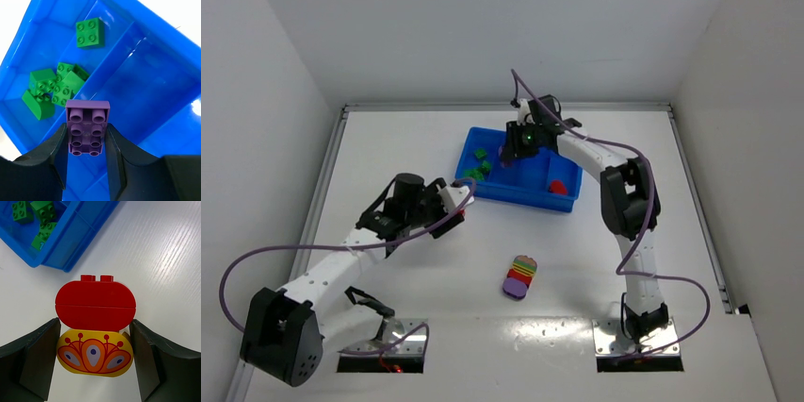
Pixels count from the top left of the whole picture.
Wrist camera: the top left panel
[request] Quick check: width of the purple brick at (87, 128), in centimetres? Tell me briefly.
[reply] Approximately 3.1 cm.
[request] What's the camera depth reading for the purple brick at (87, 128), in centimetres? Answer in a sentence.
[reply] It's 13.1 cm away.
